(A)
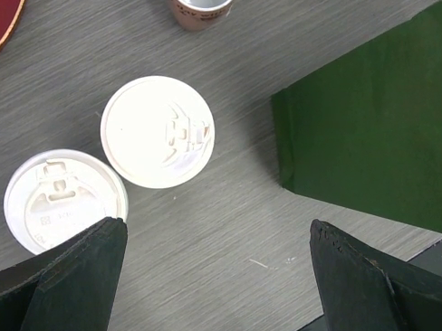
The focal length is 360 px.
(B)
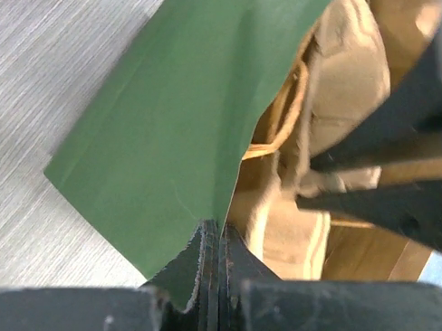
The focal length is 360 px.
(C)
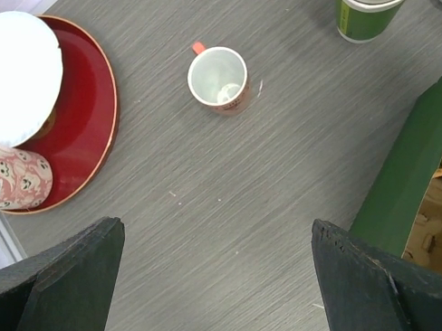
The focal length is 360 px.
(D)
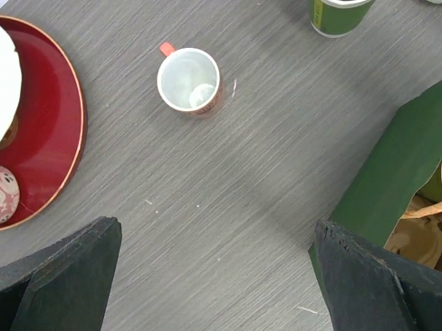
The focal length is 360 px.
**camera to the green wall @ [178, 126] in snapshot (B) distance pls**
The camera is 18.6 centimeters from the green wall @ [178, 126] in snapshot (B).

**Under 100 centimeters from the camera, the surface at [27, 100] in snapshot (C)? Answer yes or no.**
yes

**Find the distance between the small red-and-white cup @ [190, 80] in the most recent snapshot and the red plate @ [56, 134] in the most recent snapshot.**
About 20.9 centimeters.

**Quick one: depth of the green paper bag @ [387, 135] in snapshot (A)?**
Around 20.7 centimeters.

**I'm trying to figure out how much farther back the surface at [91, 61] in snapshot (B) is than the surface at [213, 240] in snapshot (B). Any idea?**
Close to 25.6 centimeters.

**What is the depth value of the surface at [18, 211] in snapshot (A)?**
26.1 centimeters or so.

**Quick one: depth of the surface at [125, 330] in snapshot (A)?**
About 39.2 centimeters.

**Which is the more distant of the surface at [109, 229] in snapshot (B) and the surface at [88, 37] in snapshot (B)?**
The surface at [88, 37] in snapshot (B) is farther.

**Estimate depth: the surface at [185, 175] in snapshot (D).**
That's 46.6 centimeters.

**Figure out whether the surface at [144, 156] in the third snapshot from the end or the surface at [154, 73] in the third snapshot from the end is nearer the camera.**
The surface at [144, 156] in the third snapshot from the end is nearer the lens.

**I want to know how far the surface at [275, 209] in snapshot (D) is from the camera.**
Roughly 44.3 centimeters from the viewpoint.

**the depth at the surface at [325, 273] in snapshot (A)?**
Approximately 12.4 centimeters.

